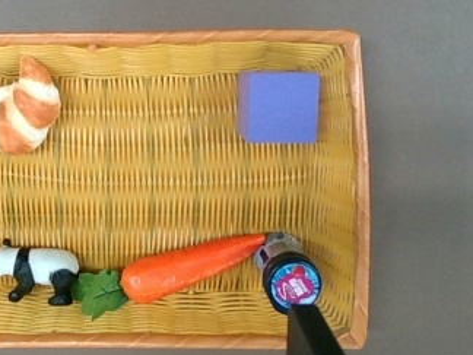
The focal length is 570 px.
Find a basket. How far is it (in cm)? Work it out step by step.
Pixel: (143, 168)
Endpoints: (137, 33), (142, 344)
Apparent size = √((142 - 137)² + (344 - 33)²) = 311 px
Actual size ≈ 27.4 cm
Distance from the camera = focal length · actual size / apparent size = 570 · 27.4 / 311 = 50.2 cm
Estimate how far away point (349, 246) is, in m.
0.50
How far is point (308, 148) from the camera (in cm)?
54.0
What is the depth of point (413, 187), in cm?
55.3
